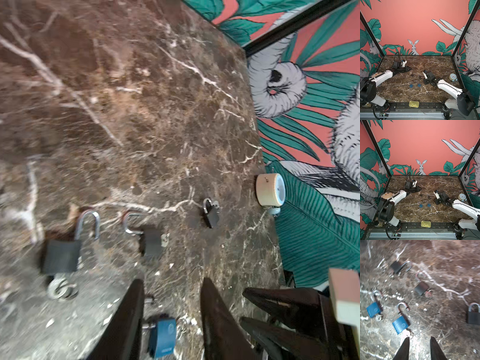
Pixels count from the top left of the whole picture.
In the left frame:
Question: How far is the blue padlock at pixel 162,338 displaced vertically from the end effector's aim, in the end effector frame?
[1] 0.199 m down
[2] 0.199 m up
Answer: [1]

Question: Given the gripper's current pointing direction, how far ahead of the fingertips is the blue padlock at pixel 162,338?
[1] 0.191 m
[2] 0.123 m
[3] 0.079 m
[4] 0.051 m
Answer: [3]

Question: How far left/right must the TCP travel to sit in line with the blue padlock at pixel 162,338?
Answer: 0.007 m left

